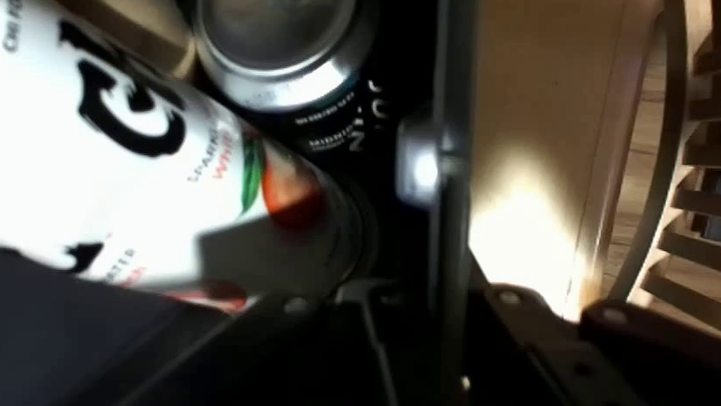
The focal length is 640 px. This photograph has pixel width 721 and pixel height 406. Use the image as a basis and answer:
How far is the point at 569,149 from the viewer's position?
1.659 feet

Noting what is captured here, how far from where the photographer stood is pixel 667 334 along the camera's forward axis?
0.12 meters

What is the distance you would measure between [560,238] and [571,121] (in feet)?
0.29

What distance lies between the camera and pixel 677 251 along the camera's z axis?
660mm

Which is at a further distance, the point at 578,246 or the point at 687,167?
the point at 687,167

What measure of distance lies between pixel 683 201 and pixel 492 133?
0.948 feet

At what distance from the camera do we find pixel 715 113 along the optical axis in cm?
64.5

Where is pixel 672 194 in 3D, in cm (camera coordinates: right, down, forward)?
(32.7, -0.9, 70.5)

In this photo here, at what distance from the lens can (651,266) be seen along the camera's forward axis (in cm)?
71.0

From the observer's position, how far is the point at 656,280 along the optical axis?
2.242ft

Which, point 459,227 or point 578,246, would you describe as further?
point 578,246

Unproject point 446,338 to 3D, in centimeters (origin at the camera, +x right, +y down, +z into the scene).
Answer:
(1.4, 2.3, 11.1)

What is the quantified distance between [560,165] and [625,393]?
1.412 ft

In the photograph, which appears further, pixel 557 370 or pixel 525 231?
pixel 525 231

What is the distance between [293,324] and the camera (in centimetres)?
11.5

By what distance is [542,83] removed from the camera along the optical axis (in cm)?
50.7

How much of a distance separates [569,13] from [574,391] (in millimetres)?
460
